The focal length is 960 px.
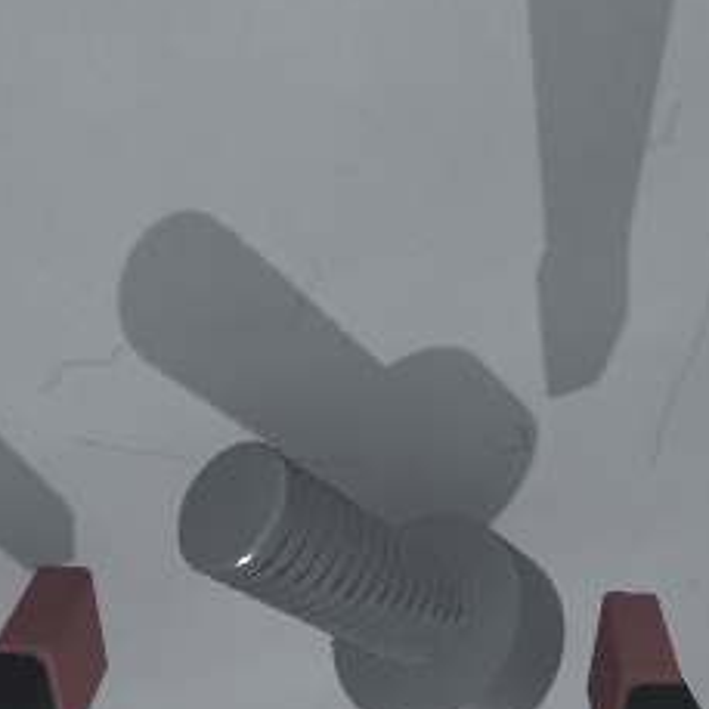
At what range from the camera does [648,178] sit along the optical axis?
10.2 centimetres

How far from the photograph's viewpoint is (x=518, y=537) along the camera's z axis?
0.477ft

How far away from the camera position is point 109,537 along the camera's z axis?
127 mm

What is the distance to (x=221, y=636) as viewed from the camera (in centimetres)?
14.9

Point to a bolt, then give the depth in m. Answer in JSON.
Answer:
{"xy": [385, 595], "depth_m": 0.110}
